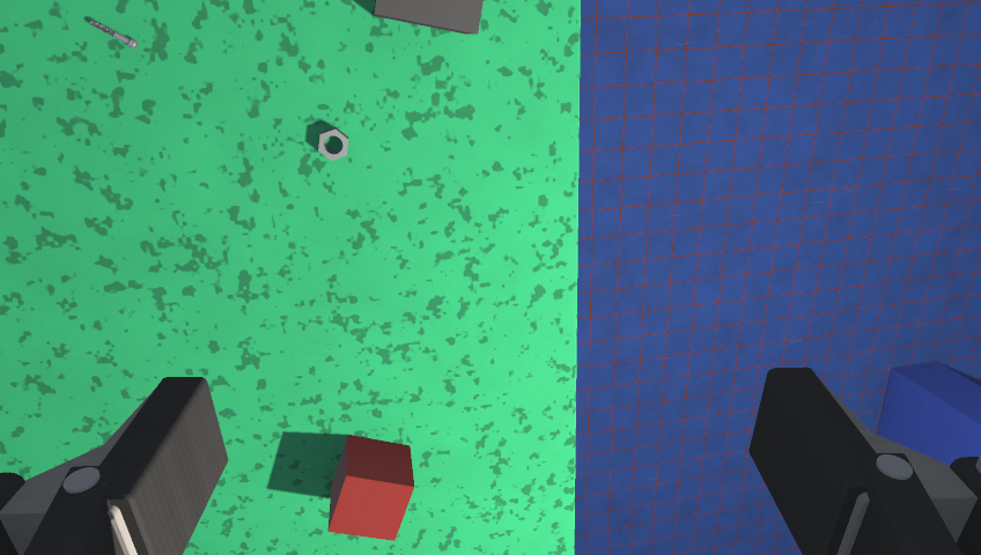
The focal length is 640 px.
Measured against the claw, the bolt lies left.
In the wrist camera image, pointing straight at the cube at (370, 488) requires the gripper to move down.
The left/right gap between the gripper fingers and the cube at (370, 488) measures 7.4 centimetres left.
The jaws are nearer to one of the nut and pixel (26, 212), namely the nut.
